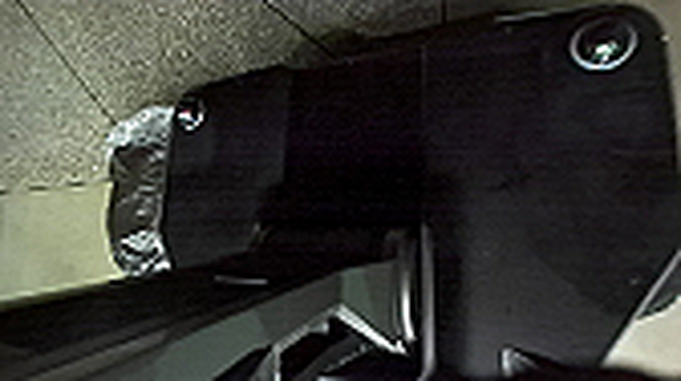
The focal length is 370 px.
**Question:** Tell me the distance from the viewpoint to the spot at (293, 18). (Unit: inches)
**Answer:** 29.8in

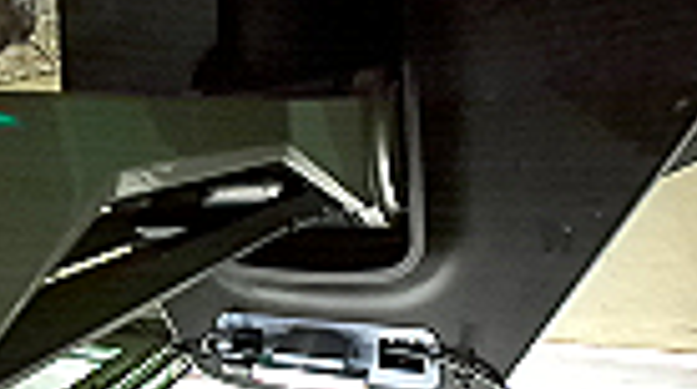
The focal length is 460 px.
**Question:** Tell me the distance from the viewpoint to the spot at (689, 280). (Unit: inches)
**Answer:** 23.5in

